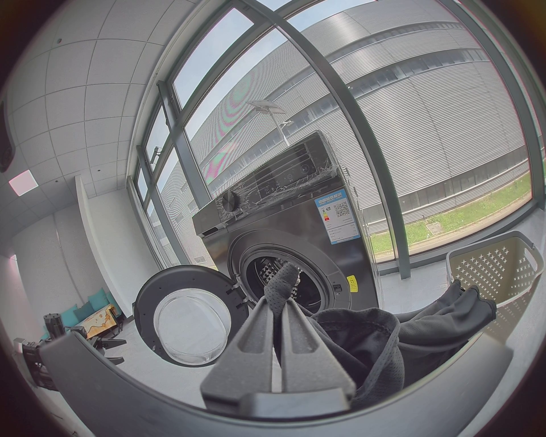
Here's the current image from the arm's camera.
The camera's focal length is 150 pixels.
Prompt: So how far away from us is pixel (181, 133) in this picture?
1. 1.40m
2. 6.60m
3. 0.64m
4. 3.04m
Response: 1. 1.40m

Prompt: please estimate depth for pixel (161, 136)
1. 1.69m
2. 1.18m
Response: 1. 1.69m

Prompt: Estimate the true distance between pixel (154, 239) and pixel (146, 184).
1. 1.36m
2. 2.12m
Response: 1. 1.36m

